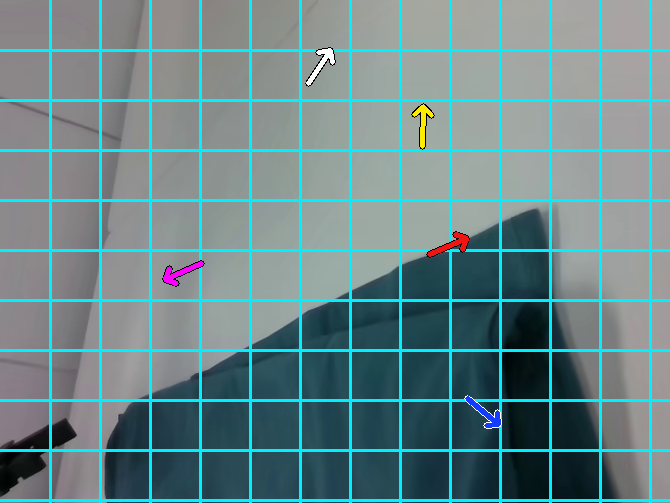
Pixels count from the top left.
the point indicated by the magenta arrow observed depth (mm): 684
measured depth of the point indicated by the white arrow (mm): 484
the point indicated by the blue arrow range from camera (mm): 240
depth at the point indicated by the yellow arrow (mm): 365
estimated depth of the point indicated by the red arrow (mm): 307
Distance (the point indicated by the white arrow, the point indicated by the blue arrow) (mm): 335
